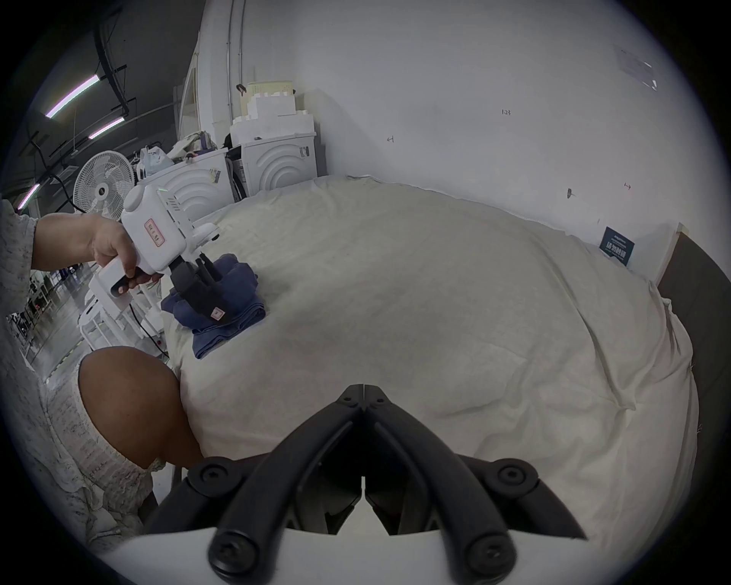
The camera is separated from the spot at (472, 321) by 30 cm.
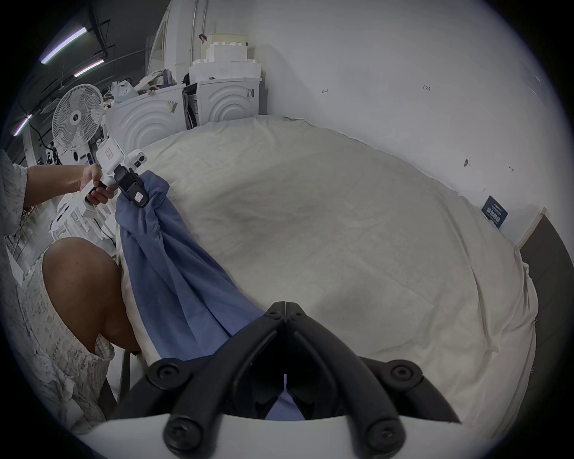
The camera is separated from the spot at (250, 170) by 44 cm.
